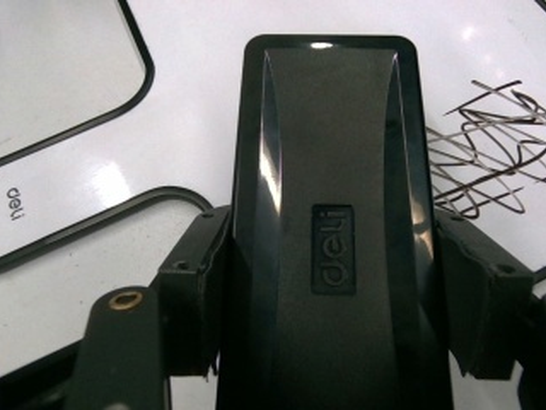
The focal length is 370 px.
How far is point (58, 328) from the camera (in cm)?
12.1
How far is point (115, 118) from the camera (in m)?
0.146
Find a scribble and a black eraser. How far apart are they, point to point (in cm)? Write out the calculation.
Scribble: pixel (507, 146), depth ~ 13.4 cm
Black eraser: pixel (330, 222), depth ~ 7.6 cm
Gap in the image plane ~ 7.5 cm
Depth gap = 13.4 - 7.6 = 5.8 cm
Total distance = sqrt(gap in the image plane**2 + depth gap**2) = sqrt(7.5**2 + 5.8**2) = 9.5 cm
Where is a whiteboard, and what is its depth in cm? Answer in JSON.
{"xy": [38, 103], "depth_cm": 15.3}
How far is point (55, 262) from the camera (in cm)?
12.8
